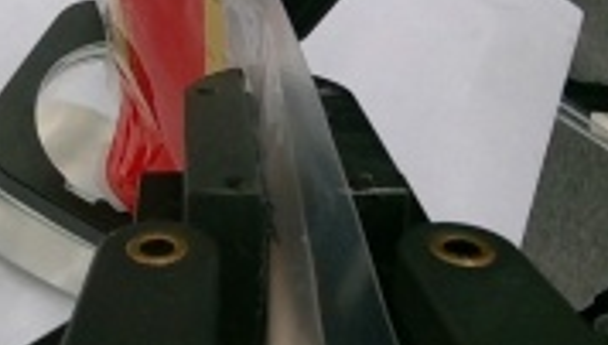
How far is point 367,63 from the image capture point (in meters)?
0.388

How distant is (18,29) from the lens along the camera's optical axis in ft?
1.013

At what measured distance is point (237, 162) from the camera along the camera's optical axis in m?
0.089

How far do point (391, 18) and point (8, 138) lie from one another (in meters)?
0.249

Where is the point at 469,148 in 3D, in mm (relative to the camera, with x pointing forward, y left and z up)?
(396, -83, 13)

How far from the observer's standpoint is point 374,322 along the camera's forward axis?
7.8 centimetres

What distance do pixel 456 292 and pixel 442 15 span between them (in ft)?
1.210

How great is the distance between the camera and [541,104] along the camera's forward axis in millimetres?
431

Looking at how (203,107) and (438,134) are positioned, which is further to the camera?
(438,134)

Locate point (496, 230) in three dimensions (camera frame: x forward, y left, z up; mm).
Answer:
(385, -92, -28)

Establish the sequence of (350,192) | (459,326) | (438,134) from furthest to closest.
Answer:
(438,134) > (350,192) > (459,326)

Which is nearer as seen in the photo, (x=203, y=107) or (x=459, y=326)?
(x=459, y=326)

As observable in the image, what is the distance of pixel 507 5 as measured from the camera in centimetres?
45.0

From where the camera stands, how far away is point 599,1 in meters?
1.532

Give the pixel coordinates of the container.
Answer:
(46, 121)

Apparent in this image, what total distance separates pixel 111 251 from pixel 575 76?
145.7cm

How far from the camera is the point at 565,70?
449mm
